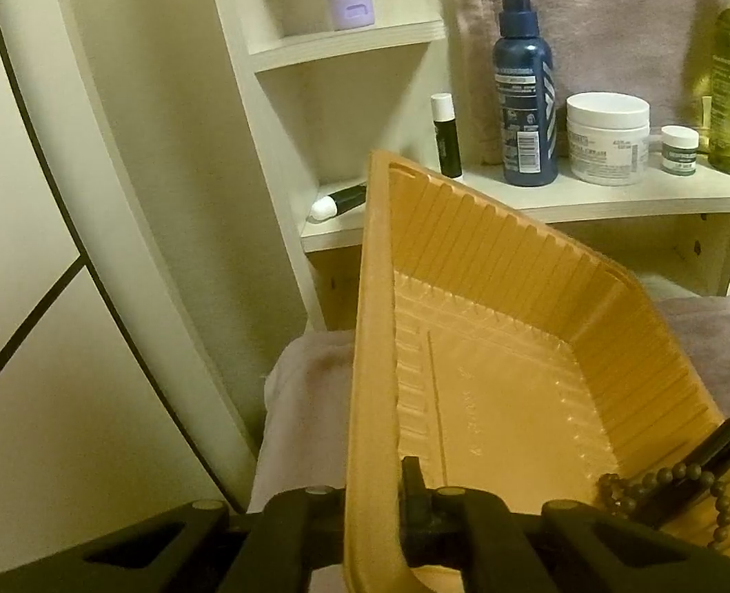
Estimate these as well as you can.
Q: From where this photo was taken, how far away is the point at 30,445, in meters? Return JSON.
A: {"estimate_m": 0.322}
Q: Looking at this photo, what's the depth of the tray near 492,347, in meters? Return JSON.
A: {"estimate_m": 0.295}
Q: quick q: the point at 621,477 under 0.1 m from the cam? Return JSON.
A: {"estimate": false}
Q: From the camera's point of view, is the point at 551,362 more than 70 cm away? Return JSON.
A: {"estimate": false}
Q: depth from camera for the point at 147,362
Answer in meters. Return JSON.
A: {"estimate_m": 0.499}
